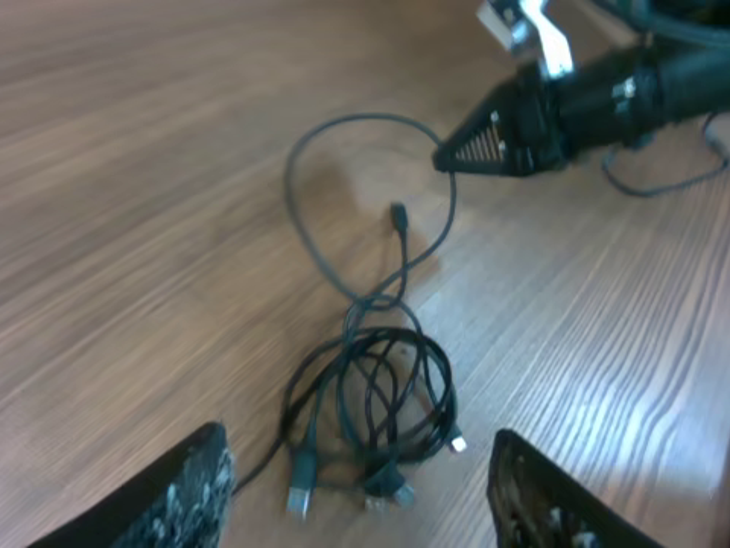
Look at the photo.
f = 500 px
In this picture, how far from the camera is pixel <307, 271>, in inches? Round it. around 14 in
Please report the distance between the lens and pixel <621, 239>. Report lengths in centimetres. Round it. around 54 cm
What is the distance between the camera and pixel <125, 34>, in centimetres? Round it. around 39 cm
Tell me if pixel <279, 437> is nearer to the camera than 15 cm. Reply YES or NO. NO
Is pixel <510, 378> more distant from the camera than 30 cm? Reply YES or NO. YES
